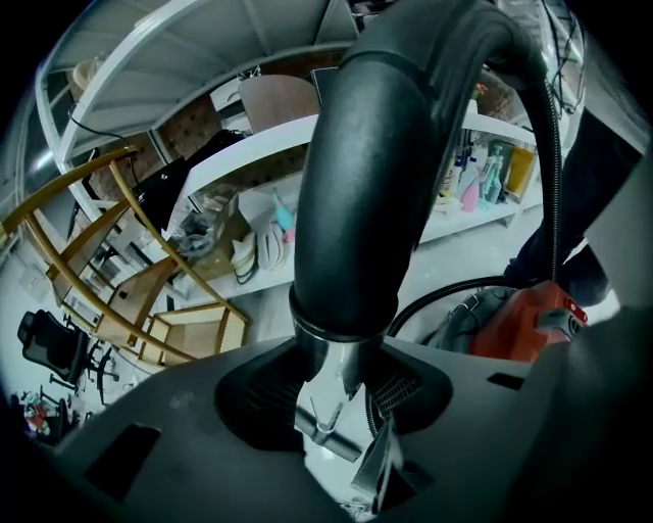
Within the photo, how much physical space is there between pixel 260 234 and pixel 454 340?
0.748 m

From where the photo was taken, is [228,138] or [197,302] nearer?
[228,138]

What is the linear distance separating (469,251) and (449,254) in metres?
0.135

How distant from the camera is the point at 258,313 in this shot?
677mm

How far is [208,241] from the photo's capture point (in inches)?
19.49

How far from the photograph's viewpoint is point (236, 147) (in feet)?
0.873

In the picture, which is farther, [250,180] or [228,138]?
[250,180]

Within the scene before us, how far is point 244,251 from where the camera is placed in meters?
0.571

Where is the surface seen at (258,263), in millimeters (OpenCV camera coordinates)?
(-290, 11, 590)

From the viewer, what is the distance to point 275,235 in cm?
63.7

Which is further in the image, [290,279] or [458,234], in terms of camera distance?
[458,234]

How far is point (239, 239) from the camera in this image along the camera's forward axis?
0.664 m

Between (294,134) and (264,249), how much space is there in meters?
0.443

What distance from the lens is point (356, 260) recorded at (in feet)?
0.150

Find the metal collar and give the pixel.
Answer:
[334,355]

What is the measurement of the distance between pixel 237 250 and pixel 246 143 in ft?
1.370

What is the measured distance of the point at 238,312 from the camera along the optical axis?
559 mm

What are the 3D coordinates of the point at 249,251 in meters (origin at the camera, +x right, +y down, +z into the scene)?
(-0.324, -0.034, 0.576)
